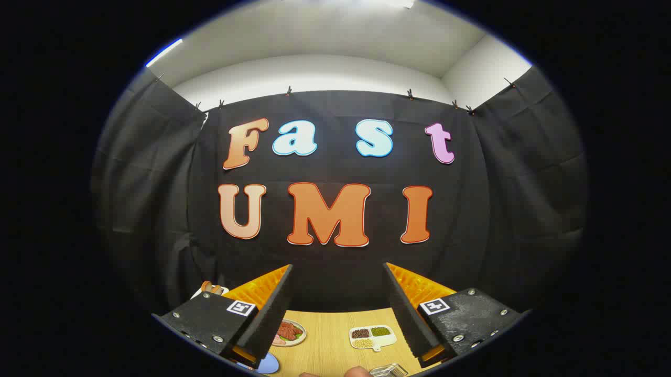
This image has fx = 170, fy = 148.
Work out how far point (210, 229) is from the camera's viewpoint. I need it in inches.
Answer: It's roughly 29.8 inches from the lens.
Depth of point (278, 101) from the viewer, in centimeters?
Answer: About 83.1 centimeters from the camera.
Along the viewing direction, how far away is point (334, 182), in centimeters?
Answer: It's 73.8 centimeters away.
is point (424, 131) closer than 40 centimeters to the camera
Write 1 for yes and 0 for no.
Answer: 0
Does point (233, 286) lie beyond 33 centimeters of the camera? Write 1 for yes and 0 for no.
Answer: 1
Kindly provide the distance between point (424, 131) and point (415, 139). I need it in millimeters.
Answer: Roughly 95 millimeters.
